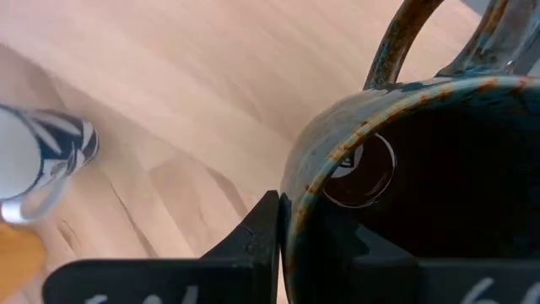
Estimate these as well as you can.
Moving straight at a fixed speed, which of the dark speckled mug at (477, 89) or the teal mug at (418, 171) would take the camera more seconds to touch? The teal mug.
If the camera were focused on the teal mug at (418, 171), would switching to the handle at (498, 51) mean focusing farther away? No.
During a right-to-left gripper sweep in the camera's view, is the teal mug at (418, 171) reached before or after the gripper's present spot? Before.
